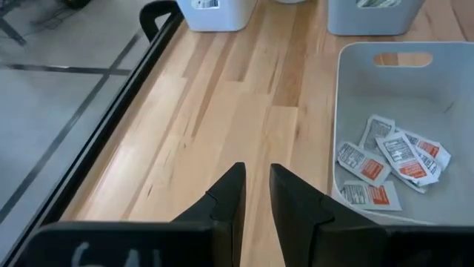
**Question:** Going to the small white packet @ (366,165) and then back again, does the gripper move leftward first, in the camera's view? Answer in JSON.
**Answer:** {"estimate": "no"}

**Question:** Which way should I slide the picture under the crop box to centre the small white packet @ (366,165), left or right? Answer in JSON.
**Answer:** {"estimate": "left"}

